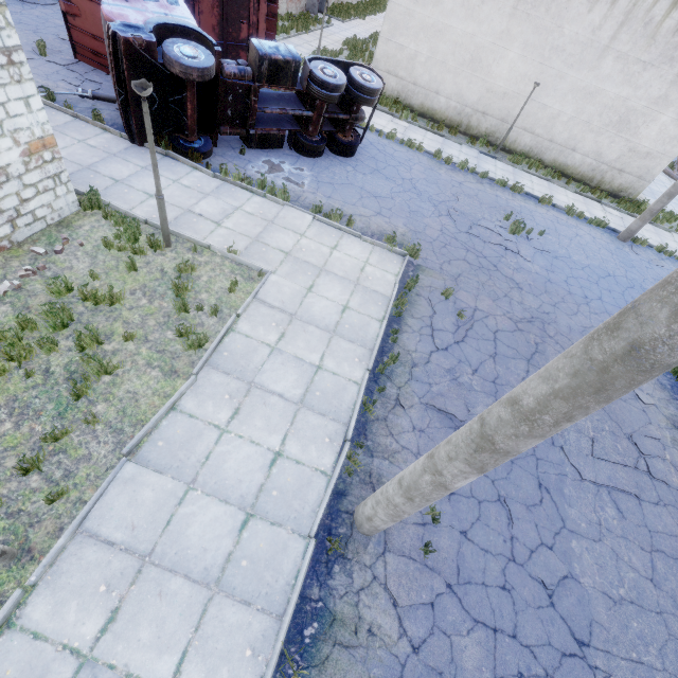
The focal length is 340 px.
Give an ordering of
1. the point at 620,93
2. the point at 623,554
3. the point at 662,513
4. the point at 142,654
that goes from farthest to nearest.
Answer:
the point at 620,93
the point at 662,513
the point at 623,554
the point at 142,654

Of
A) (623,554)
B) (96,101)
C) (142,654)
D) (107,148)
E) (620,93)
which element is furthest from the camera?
(620,93)

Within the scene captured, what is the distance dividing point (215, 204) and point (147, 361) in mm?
5364

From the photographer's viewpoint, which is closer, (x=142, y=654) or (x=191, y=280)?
(x=142, y=654)

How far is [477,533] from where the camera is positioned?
5.86m

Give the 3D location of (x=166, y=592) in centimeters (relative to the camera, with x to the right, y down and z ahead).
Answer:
(-223, 329, 439)

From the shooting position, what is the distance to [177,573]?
454 centimetres

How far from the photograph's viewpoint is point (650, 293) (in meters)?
1.71

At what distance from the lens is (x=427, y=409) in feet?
23.6

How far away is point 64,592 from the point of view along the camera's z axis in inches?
164

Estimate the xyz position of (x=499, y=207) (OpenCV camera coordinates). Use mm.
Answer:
(6824, -5608, 14414)

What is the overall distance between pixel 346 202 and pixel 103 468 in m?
9.97

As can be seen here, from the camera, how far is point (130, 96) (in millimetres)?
9234

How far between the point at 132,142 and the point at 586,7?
19.6 m

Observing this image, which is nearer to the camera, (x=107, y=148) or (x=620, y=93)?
(x=107, y=148)

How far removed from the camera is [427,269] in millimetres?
10320

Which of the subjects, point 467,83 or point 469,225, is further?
point 467,83

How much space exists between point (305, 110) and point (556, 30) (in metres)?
13.2

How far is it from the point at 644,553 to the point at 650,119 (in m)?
20.3

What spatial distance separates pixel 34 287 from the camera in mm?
6594

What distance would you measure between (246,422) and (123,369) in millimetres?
2392

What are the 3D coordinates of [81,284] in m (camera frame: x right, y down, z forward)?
(-5.25, -1.11, 6.90)

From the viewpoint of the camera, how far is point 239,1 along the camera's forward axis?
12.9m
